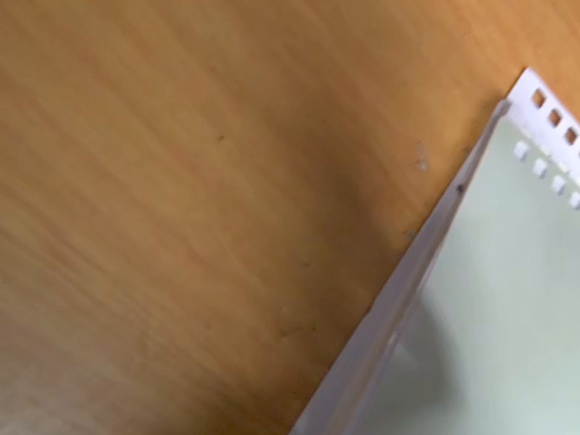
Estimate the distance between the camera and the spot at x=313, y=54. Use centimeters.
about 12.1 cm
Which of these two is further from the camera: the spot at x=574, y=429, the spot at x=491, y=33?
the spot at x=491, y=33
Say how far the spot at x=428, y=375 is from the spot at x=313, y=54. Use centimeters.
about 9.2 cm
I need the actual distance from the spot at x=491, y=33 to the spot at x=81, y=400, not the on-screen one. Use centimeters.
about 15.7 cm
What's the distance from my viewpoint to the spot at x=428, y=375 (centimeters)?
about 10.5 cm
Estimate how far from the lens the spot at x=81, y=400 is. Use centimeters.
about 10.1 cm
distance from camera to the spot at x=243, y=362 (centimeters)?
about 10.7 cm
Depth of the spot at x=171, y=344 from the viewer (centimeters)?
about 10.5 cm
